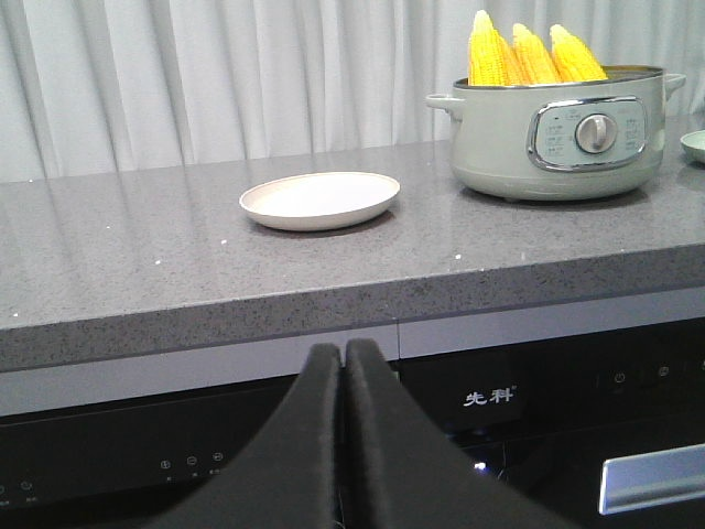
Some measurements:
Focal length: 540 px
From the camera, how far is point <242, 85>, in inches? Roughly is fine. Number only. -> 41
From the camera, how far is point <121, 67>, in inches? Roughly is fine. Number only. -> 39
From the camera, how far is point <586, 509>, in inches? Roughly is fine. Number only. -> 24
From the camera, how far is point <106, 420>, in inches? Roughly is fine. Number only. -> 20
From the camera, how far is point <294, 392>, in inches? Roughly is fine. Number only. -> 4
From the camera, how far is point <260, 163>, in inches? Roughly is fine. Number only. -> 40
